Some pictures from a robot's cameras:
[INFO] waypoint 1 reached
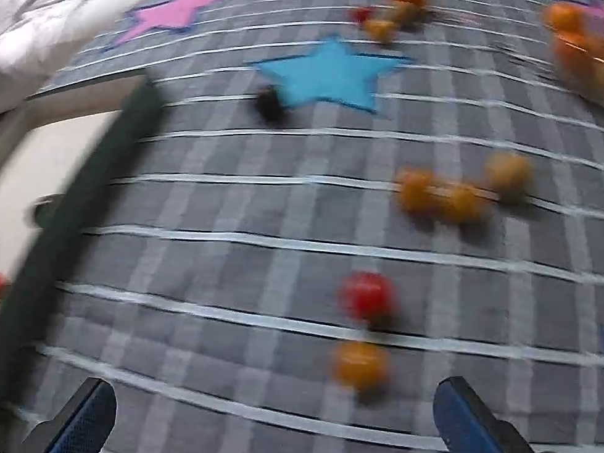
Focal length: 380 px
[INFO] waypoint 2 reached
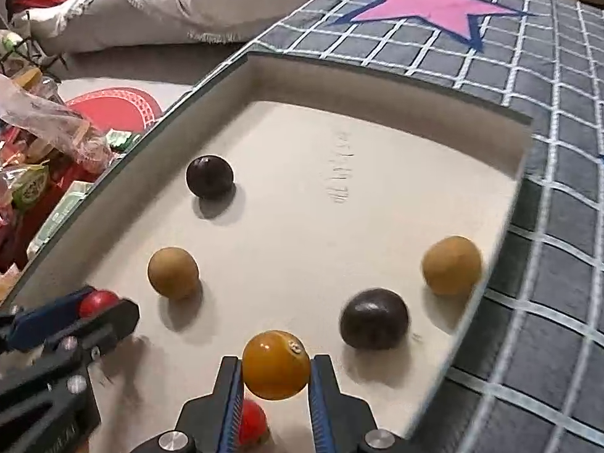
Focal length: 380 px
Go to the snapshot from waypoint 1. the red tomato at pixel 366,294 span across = 20 mm
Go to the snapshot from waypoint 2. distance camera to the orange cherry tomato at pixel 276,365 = 108 mm
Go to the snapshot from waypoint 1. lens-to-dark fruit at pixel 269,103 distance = 232 mm
